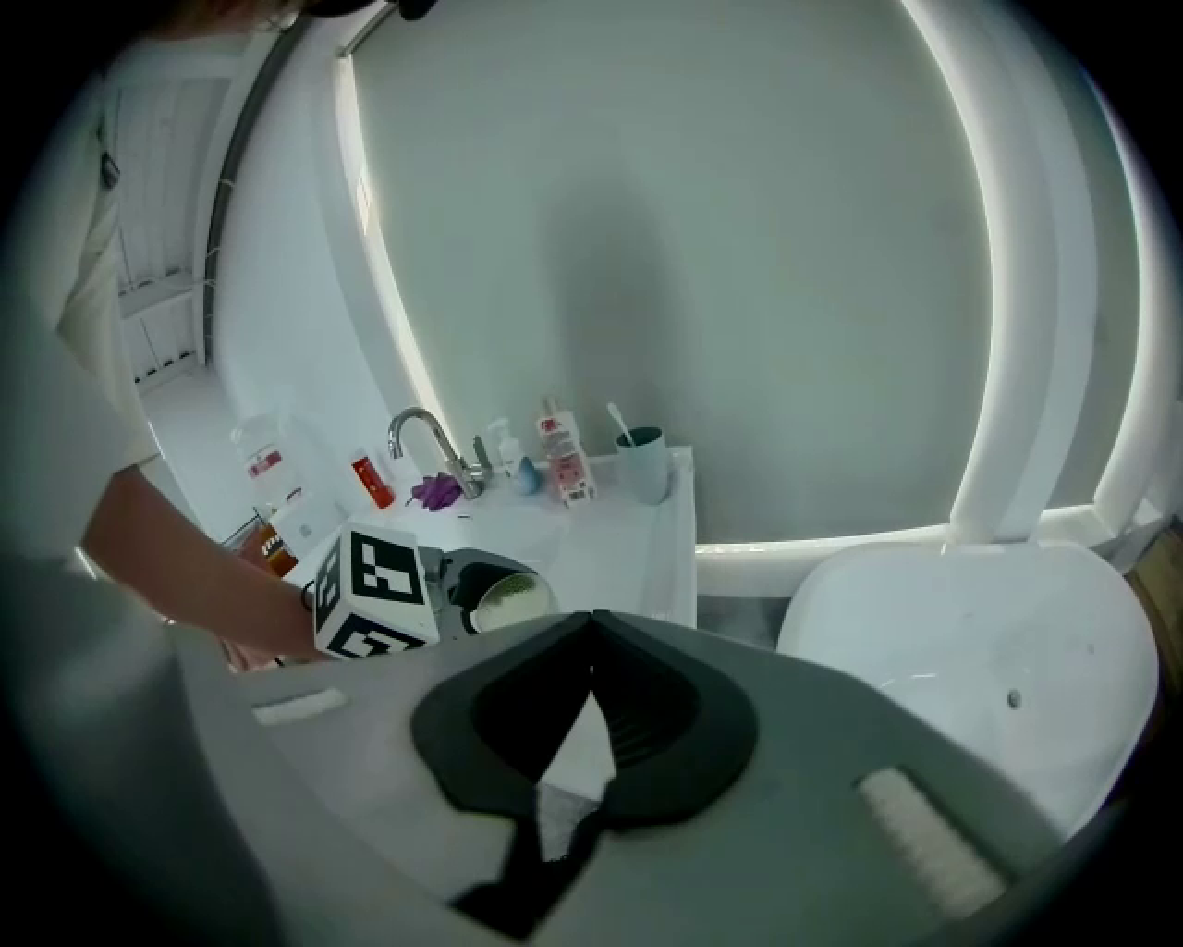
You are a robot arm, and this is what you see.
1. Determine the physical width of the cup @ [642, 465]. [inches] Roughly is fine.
3 in.
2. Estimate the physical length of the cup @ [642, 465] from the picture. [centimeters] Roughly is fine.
13 cm.
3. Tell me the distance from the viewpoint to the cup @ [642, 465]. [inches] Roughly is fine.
17 in.
